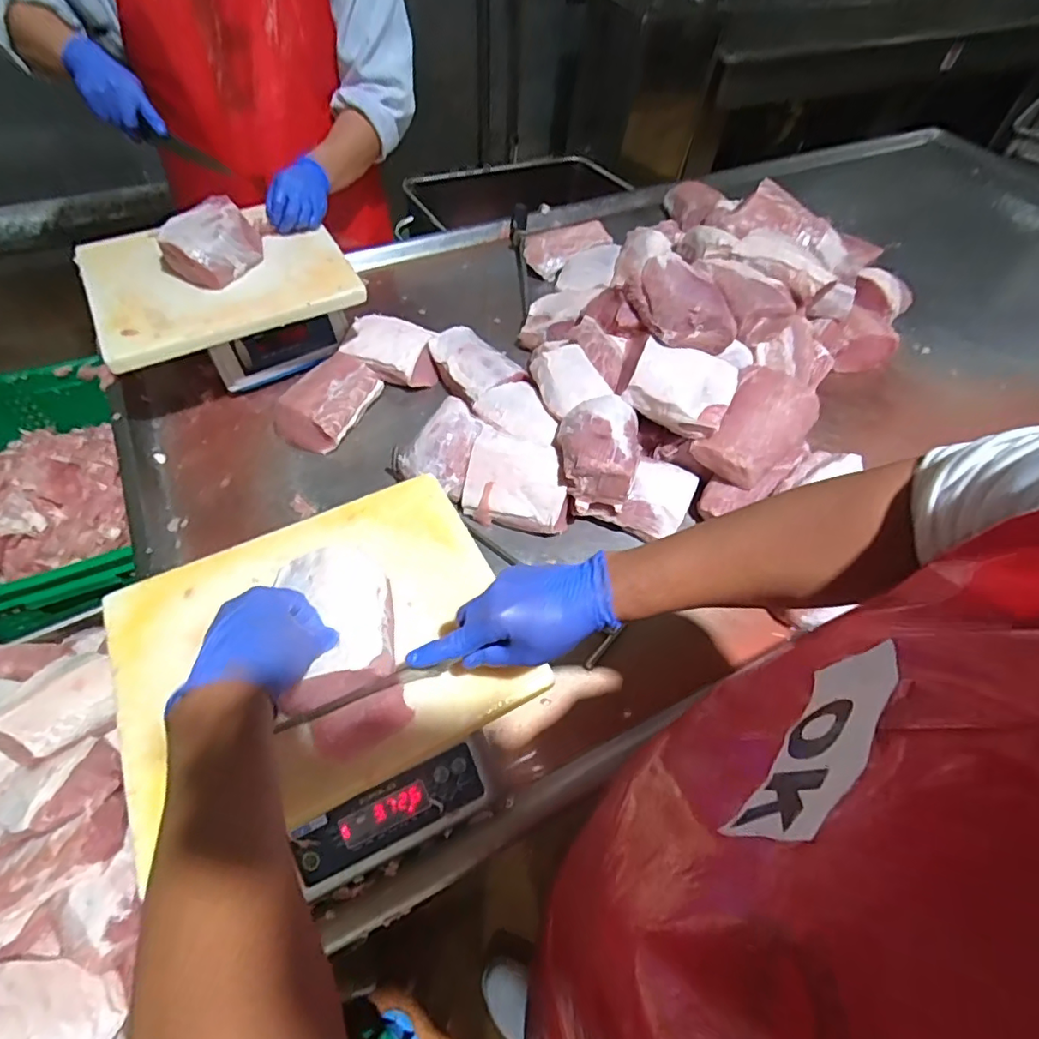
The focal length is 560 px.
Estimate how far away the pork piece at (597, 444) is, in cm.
81.3
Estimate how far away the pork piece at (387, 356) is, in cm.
100.1
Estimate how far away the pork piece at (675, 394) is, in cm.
84.2
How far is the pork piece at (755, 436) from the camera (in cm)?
82.6
